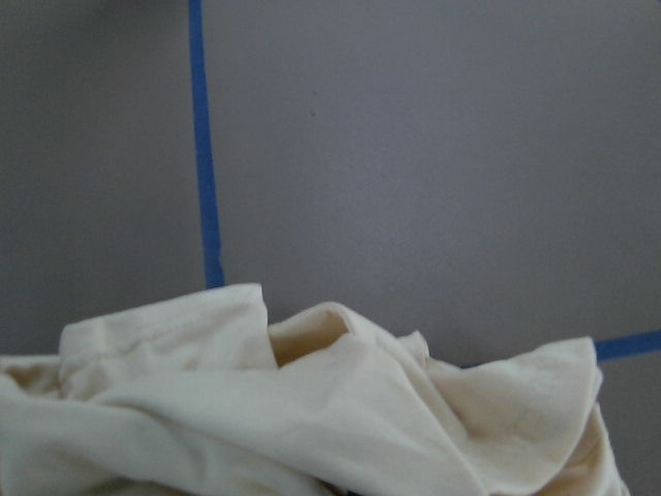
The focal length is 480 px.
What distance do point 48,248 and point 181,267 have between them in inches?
2.96

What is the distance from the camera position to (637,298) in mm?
266

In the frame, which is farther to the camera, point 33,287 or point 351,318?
point 33,287

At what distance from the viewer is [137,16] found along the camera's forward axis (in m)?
0.370

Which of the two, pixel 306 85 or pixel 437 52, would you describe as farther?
pixel 437 52

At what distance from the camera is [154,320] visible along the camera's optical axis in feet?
0.741

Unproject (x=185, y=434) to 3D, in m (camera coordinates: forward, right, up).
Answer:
(0.184, -0.057, -0.073)

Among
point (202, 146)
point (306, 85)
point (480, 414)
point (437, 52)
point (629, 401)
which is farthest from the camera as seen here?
point (437, 52)

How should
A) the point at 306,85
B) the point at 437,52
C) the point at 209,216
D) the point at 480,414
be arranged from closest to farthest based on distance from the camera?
1. the point at 480,414
2. the point at 209,216
3. the point at 306,85
4. the point at 437,52

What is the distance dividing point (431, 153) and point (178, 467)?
232 mm

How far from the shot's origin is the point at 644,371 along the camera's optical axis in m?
0.244

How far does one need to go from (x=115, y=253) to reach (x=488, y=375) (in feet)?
0.665

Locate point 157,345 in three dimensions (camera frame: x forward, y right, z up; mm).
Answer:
(219, -80, -45)

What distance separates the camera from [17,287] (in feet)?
0.825

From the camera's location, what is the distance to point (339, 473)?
0.175m

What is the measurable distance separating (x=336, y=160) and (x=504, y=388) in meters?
0.171

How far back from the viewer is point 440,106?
1.103 feet

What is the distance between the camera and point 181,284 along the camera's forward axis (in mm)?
257

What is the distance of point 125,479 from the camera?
0.188m

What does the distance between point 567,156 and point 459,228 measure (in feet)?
0.331

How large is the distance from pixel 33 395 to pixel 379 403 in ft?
0.519

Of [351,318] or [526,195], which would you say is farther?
[526,195]

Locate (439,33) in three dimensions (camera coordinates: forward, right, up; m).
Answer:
(0.378, 0.085, 0.169)
